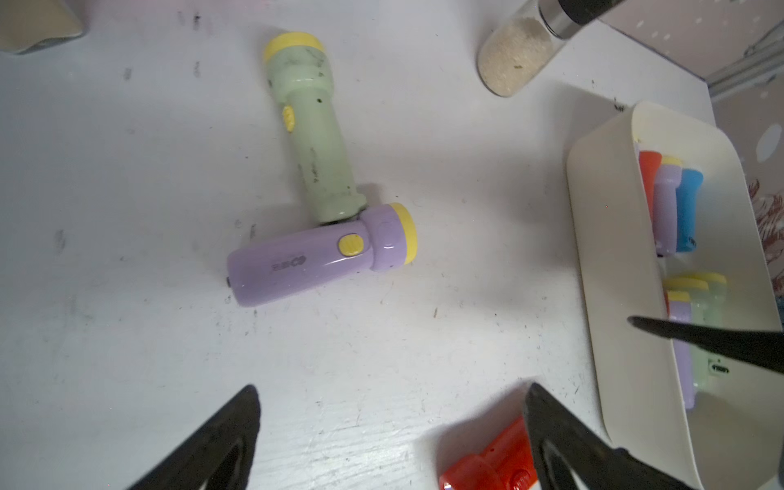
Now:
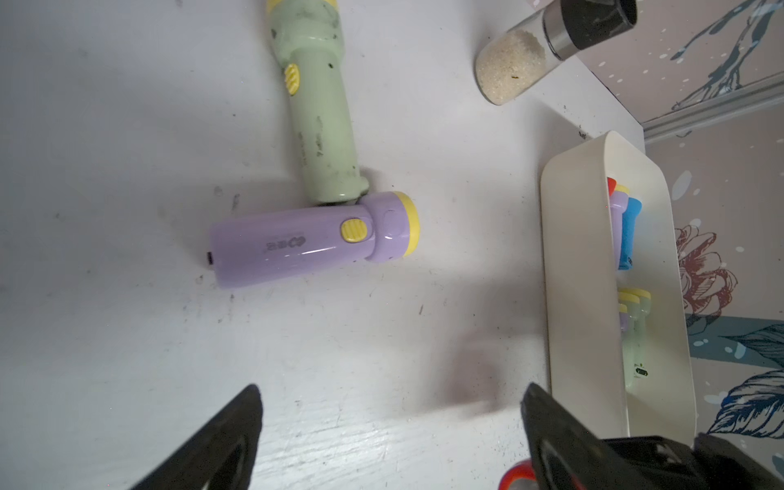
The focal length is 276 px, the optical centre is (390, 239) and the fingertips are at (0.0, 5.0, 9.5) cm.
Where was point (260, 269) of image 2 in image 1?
[270, 288]
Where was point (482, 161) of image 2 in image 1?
[493, 156]
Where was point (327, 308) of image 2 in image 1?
[341, 317]
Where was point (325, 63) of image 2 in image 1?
[314, 100]
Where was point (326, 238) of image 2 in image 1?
[325, 254]
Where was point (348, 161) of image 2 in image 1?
[342, 182]
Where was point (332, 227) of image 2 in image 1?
[330, 244]
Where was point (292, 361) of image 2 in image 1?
[311, 366]
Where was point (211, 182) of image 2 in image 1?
[230, 217]
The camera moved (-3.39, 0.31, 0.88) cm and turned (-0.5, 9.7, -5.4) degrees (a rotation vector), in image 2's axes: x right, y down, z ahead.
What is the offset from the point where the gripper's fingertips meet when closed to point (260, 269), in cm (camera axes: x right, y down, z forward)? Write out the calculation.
In image 1: (270, 288)
Lens distortion: small
Corrected for the turn = (270, 288) rotated by (0.5, -9.7, 5.4) degrees = (205, 275)
Shift in x = 205 - 260 = -55 px
Pixels from centre = 205 - 390 = -185 px
Depth = (focal length * move right - pixels from centre * move ahead) / shift = (276 * (-3.39) - (-185) * 0.88) / (-55) = (-935.64 - (-162.8)) / (-55) = -772.84 / (-55) = 14.1 cm
Right of the camera = (x - centre x) * depth / focal length = (260 - 390) * 14.1 / 276 = -6.6 cm
Down from the camera = (y - centre y) * depth / focal length = (269 - 239) * 14.1 / 276 = 1.5 cm
Offset = (right, down, depth) - fingertips = (-6.6, 1.5, 14.1) - (0.0, 5.0, 9.5) = (-6.6, -3.5, 4.6) cm
Is that point where the fingertips would close? no
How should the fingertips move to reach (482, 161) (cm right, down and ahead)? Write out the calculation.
In image 1: (493, 156)
Lens distortion: small
Corrected for the turn = (493, 156) rotated by (0.5, -9.7, 5.4) degrees = (450, 165)
Shift in x = 450 - 482 = -32 px
Pixels from centre = 450 - 390 = 60 px
Depth = (focal length * move right - pixels from centre * move ahead) / shift = (276 * (-3.39) - 60 * 0.88) / (-32) = (-935.64 - 52.8) / (-32) = -988.44 / (-32) = 30.9 cm
Right of the camera ≈ 10.3 cm
Down from the camera ≈ -8.2 cm
Offset = (right, down, depth) - fingertips = (10.3, -8.2, 30.9) - (0.0, 5.0, 9.5) = (10.3, -13.2, 21.4) cm
Is that point where the fingertips would close? no
